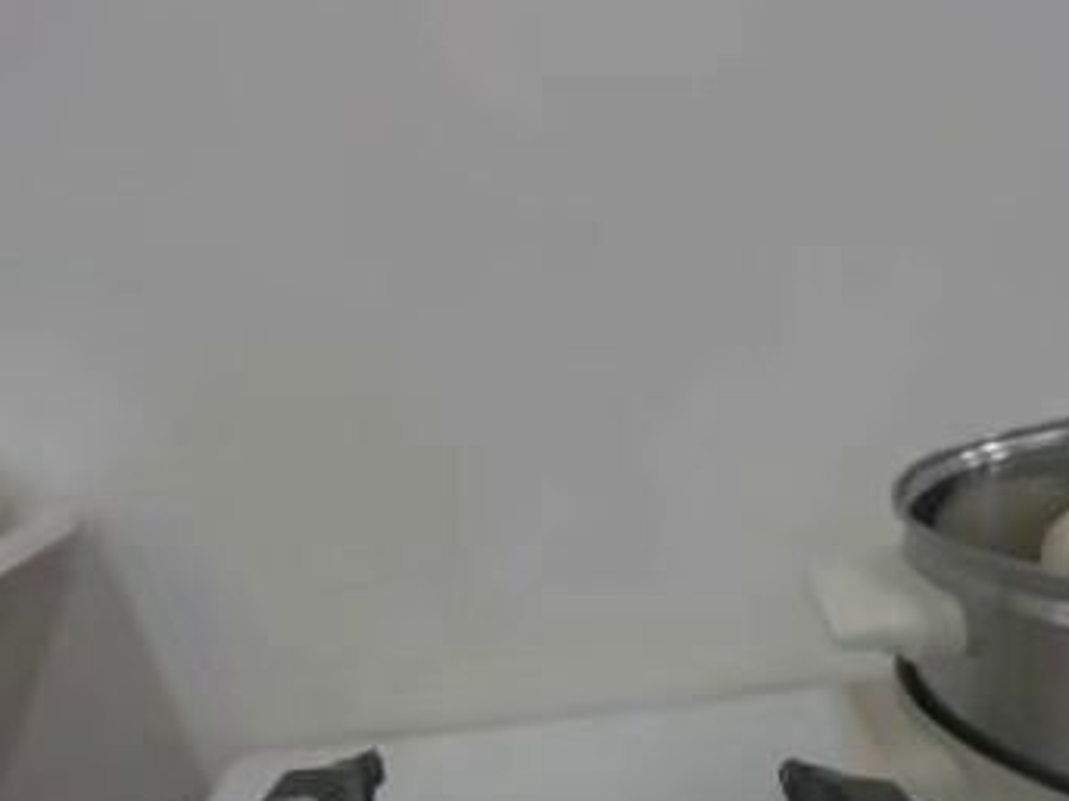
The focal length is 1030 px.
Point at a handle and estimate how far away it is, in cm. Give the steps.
Pixel: (892, 615)
Endpoints: (830, 624), (944, 595)
Size in the image = sqrt((944 - 830)^2 + (624 - 595)^2) = 118 px
Actual size ≈ 4.0 cm
Depth = focal length * actual size / size in the image = 1030 * 4.0 / 118 = 34.9 cm
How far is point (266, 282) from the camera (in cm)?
69.3
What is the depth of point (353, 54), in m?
0.66
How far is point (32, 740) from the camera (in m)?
0.79
